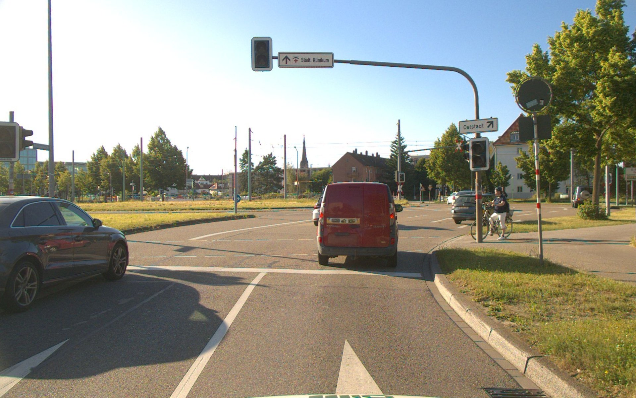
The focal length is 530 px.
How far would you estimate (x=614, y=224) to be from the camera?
2212 cm

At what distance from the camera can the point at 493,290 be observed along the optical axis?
748 cm

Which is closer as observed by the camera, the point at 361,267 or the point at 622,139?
the point at 361,267

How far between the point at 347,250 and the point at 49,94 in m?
14.3

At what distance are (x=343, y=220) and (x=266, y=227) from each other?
12449mm

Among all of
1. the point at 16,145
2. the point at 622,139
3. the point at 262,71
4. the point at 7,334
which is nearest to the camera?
the point at 7,334

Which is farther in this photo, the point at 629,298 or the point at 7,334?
the point at 629,298

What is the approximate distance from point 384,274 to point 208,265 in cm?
371

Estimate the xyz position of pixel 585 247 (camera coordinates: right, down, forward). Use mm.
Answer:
(6771, 1260, 13789)

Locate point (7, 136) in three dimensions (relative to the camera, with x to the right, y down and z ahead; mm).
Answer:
(-8284, -1489, 14014)

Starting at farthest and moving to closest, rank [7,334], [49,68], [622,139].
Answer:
[622,139] → [49,68] → [7,334]

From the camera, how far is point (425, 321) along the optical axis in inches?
262

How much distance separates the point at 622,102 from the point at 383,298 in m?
19.7

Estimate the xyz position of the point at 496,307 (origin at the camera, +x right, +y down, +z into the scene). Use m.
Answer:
(2.19, 1.35, 6.75)

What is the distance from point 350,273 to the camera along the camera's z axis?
34.0 feet

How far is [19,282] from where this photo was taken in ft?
22.2

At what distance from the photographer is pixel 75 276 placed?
7897mm

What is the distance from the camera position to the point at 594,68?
80.3 ft

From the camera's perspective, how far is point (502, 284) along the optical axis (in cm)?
790

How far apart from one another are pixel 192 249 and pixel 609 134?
2194cm

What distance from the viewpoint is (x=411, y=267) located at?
11.5 metres

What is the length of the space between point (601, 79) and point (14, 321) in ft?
77.2

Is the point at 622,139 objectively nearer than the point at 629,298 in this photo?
No
